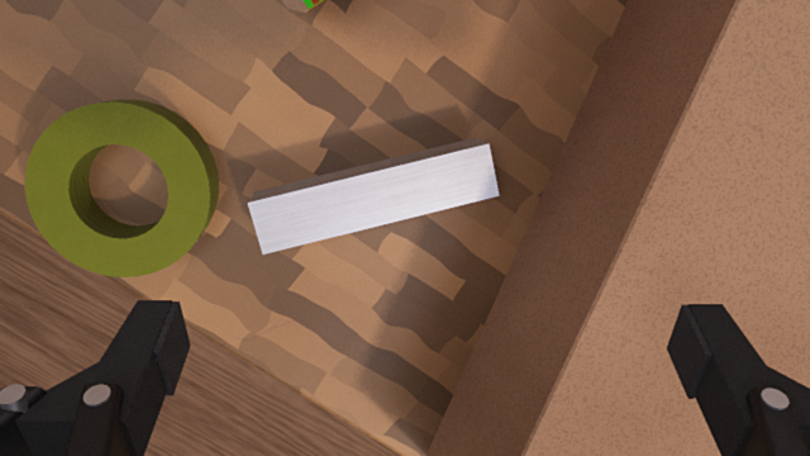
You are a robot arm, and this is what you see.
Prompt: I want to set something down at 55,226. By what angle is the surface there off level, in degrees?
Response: 0

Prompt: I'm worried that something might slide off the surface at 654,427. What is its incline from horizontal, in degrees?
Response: 0

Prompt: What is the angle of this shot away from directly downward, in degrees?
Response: 15

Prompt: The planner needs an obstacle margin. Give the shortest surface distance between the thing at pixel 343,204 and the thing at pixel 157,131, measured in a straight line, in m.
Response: 0.013

